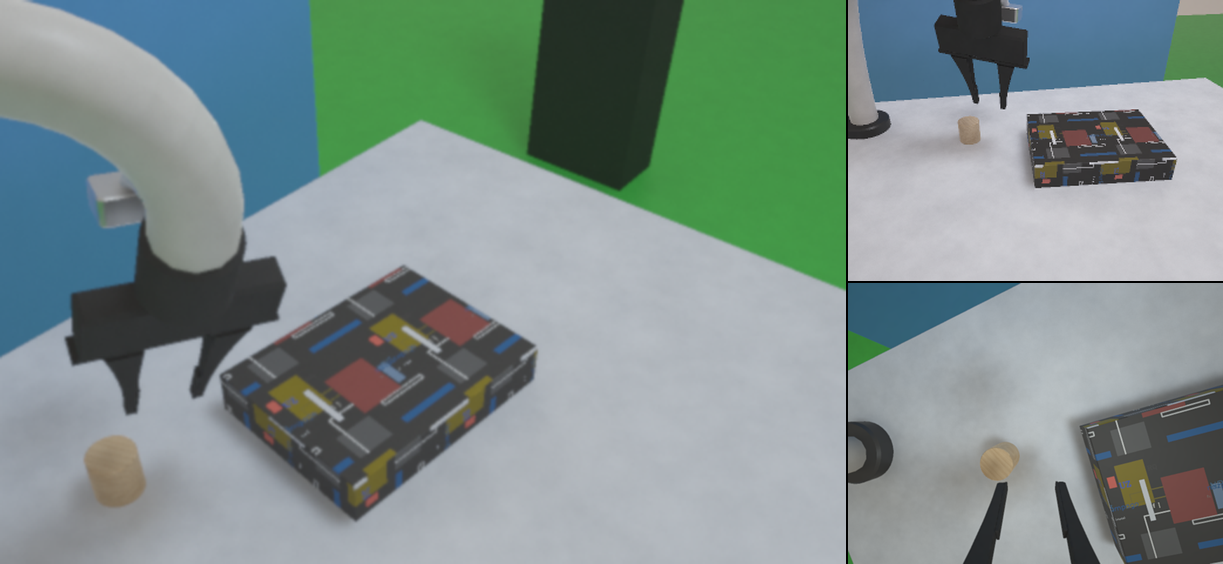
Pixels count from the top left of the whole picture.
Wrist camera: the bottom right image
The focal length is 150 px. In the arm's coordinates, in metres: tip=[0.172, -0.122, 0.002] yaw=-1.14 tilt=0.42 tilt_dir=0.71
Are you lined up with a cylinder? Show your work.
Cylinder: at (999, 460)
Spot straight below the gripper: (1038, 460)
Error right in the image ≈ -0.041 m
Error up in the image ≈ 0.009 m
Image right, in the arm's axes = (cos(yaw), sin(yaw)) = (cos(-1.14), sin(-1.14)) = (0.418, -0.909)
Image up, in the arm's axes = (-sin(yaw), cos(yaw)) = (0.909, 0.418)
Move = error right × image right + error up × image up = -0.041 × (0.418, -0.909) + 0.009 × (0.909, 0.418) = (-0.009, 0.041) m
Target = tip + move = (0.172, -0.122) + (-0.009, 0.041) = (0.163, -0.081) m
Distance to move = √((-0.009)² + 0.041²) = 0.042 m
Lined up (within 0.02 m)? 0.042 ≥ 0.02, so no
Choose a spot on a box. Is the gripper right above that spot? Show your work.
Box: at (1162, 479)
Spot straight below the gripper: (1038, 460)
Error right in the image ≈ 0.130 m
Error up in the image ≈ -0.005 m
Image right, in the arm's axes = (cos(yaw), sin(yaw)) = (cos(-1.14), sin(-1.14)) = (0.418, -0.909)
Image up, in the arm's axes = (-sin(yaw), cos(yaw)) = (0.909, 0.418)
Move = error right × image right + error up × image up = 0.130 × (0.418, -0.909) + (-0.005) × (0.909, 0.418) = (0.050, -0.120) m
Target = tip + move = (0.172, -0.122) + (0.050, -0.120) = (0.222, -0.242) m
Distance to move = √(0.050² + (-0.120)²) = 0.130 m
Lined up (within 0.02 m)? 0.130 ≥ 0.02, so no
